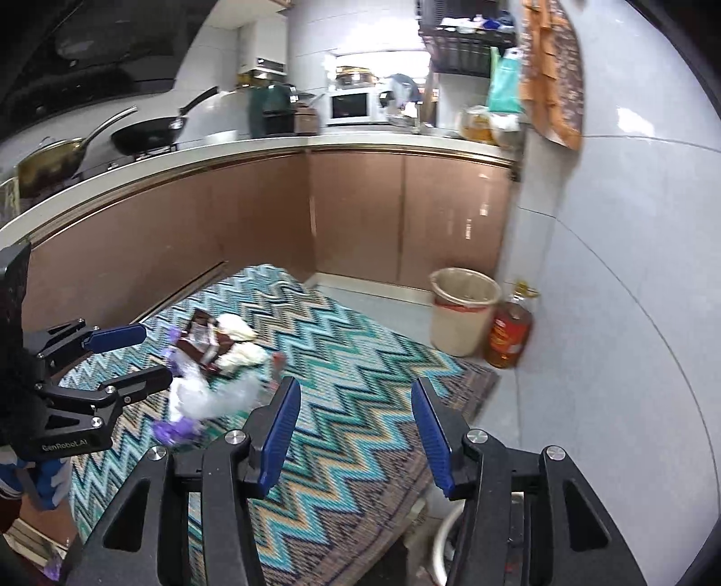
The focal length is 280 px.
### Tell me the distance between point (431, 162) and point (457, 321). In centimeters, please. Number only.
64.1

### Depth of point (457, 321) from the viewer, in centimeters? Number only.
95.3

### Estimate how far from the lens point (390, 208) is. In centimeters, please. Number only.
114.4

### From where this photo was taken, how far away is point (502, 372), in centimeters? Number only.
98.2

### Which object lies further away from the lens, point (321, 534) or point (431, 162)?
point (431, 162)

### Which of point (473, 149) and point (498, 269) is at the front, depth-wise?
point (473, 149)

